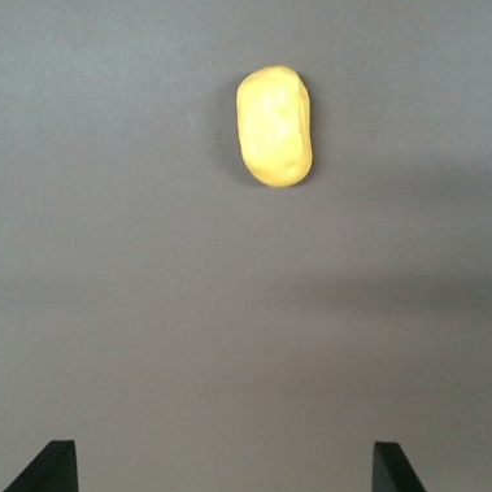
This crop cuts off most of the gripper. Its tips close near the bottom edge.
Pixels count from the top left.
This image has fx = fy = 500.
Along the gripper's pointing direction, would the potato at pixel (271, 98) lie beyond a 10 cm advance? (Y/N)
Y

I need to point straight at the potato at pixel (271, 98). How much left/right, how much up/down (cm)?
2.1 cm to the right; 18.1 cm up

